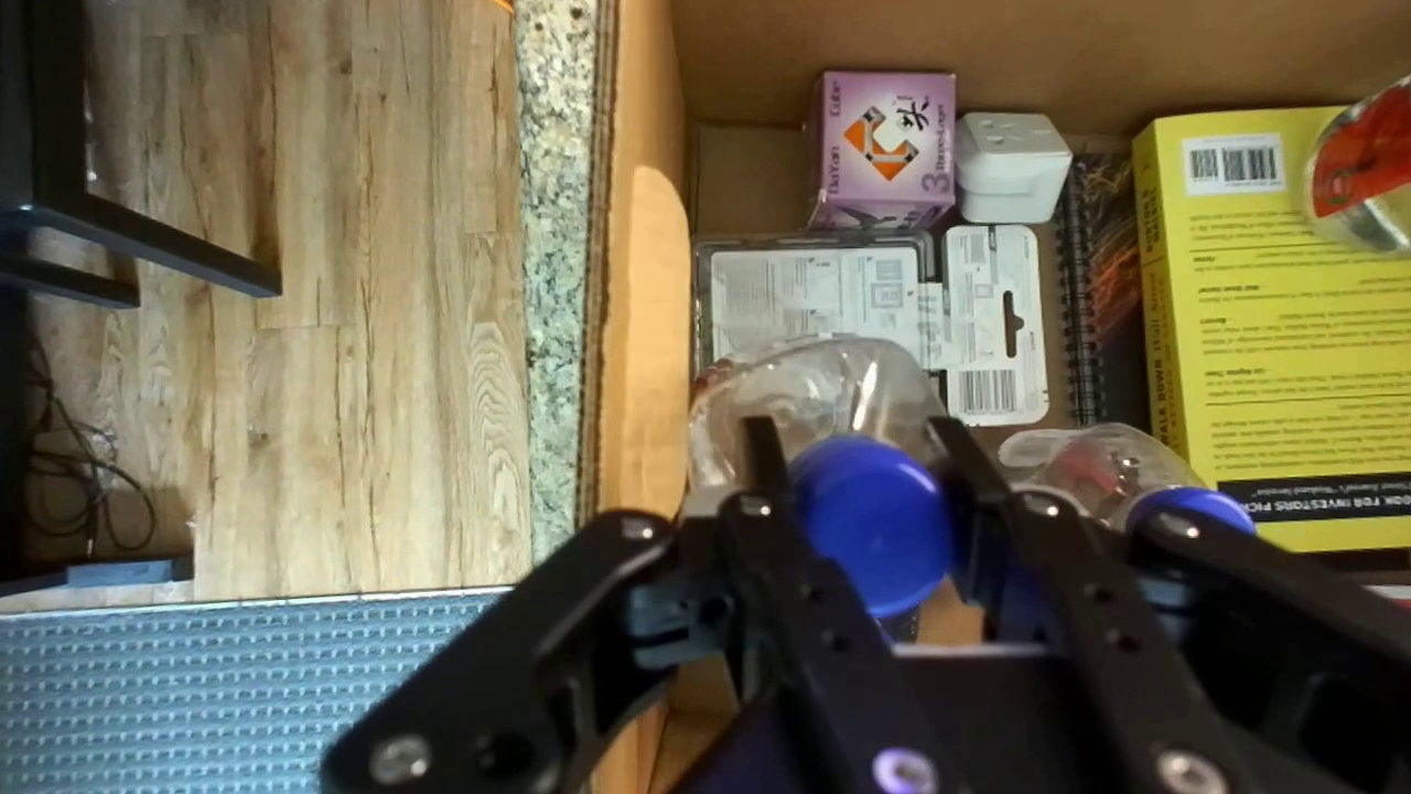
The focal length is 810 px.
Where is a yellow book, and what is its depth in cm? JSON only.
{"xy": [1275, 307], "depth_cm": 38.0}
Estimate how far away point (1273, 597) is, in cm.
10.5
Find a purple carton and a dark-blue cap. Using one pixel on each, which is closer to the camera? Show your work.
Purple carton: pixel (884, 111), depth ~ 36.9 cm
Dark-blue cap: pixel (874, 516), depth ~ 14.8 cm
Depths: 14.8 < 36.9
Answer: dark-blue cap
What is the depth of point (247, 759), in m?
1.267
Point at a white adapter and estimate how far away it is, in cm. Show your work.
Location: (1011, 150)
Edges: (956, 168), (1068, 168)
Size in pixels = 1068 - 956 = 112 px
True size ~ 5.1 cm
Depth = focal length * true size / size in pixels = 810 * 5.1 / 112 = 36.9 cm
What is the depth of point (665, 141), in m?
0.305
